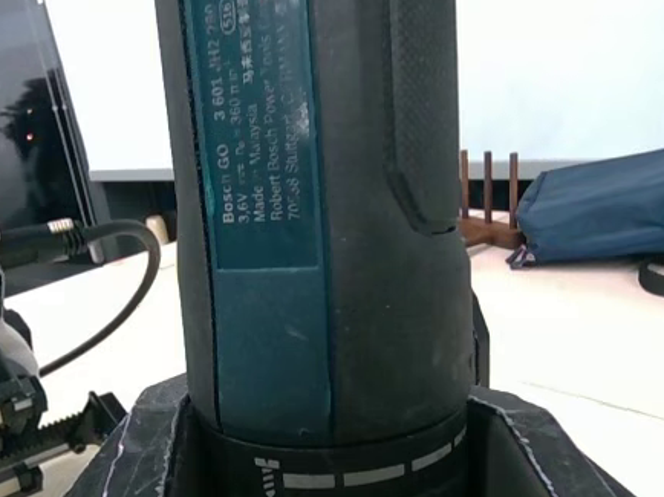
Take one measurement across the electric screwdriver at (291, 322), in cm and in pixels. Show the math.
True span ~ 3.5 cm
Opposite edges: (184, 328), (470, 313)
Apparent span = sqrt((470 - 184)**2 + (328 - 313)**2) = 286 px
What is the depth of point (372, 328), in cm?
6.7
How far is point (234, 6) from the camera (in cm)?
6.4
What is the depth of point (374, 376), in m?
0.067
